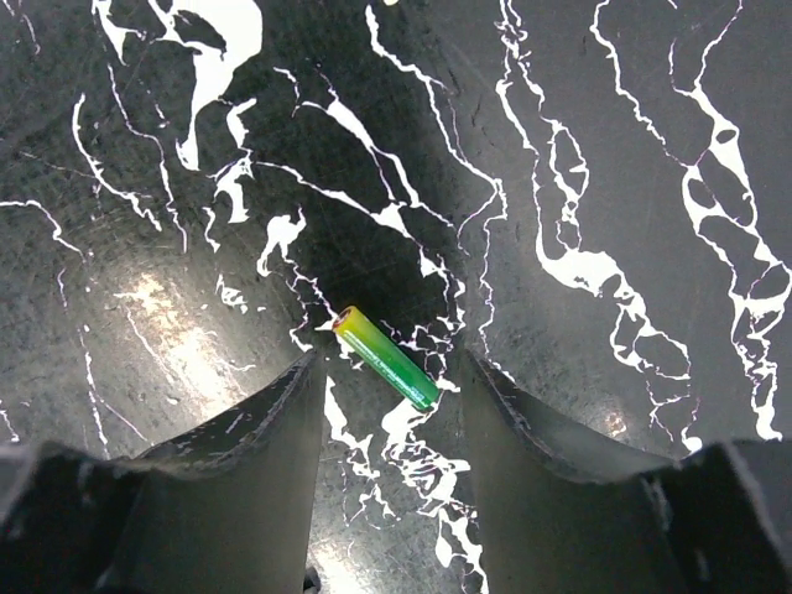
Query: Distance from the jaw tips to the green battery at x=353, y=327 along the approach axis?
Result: 1.2 cm along the approach axis.
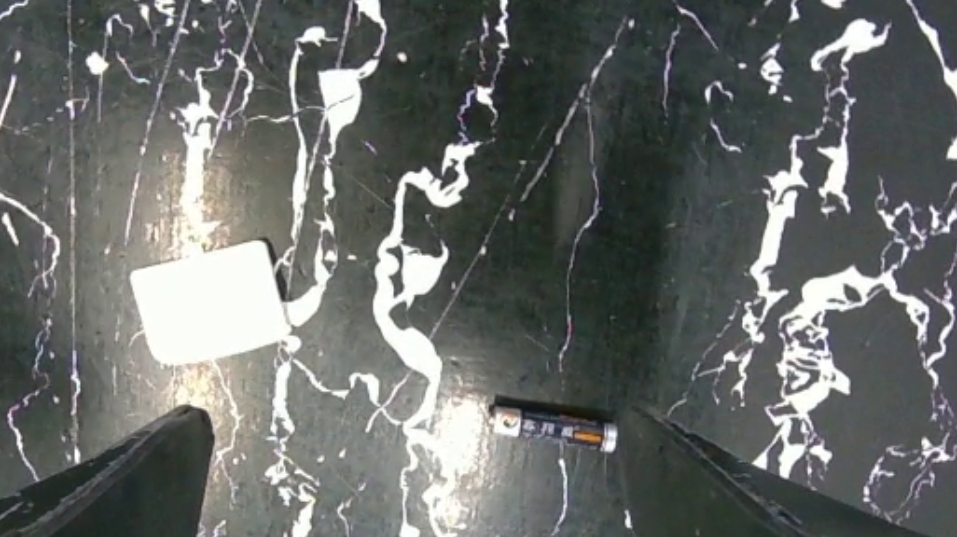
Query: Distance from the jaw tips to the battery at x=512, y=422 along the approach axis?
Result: 5.7 cm along the approach axis.
